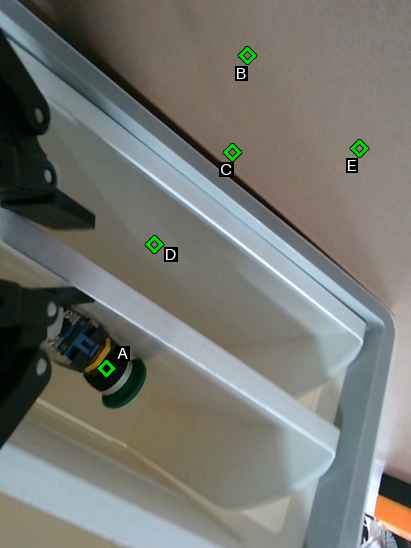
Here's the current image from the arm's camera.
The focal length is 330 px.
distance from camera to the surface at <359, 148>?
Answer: The surface at <359, 148> lies at roughly 5.2 in from the camera.
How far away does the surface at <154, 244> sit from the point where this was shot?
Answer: Seen from the camera, the surface at <154, 244> lies at a depth of 8.3 in.
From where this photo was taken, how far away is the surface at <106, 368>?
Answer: Looking through the camera, the surface at <106, 368> is about 8.7 in away.
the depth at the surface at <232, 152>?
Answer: Measured from the camera, the surface at <232, 152> is 6.4 in away.
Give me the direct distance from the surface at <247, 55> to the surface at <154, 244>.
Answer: A straight line from the surface at <247, 55> to the surface at <154, 244> would be 4.6 in long.
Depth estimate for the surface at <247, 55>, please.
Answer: The distance from the camera to the surface at <247, 55> comes out to 4.8 in.
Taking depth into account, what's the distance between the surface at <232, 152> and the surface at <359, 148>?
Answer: In the real scene, the surface at <232, 152> and the surface at <359, 148> are separated by 2.3 in, point to point.
